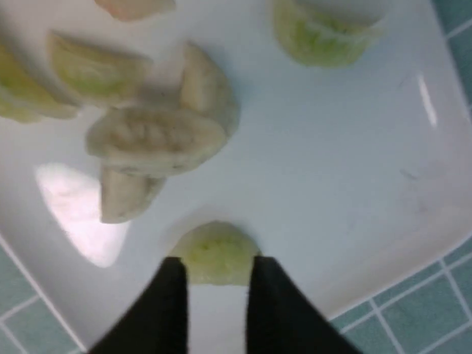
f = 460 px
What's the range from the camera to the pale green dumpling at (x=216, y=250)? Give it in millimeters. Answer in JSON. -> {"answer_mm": 250}
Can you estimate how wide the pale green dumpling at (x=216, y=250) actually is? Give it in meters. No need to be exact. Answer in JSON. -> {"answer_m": 0.03}
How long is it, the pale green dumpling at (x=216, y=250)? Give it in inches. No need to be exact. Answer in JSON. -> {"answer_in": 2}
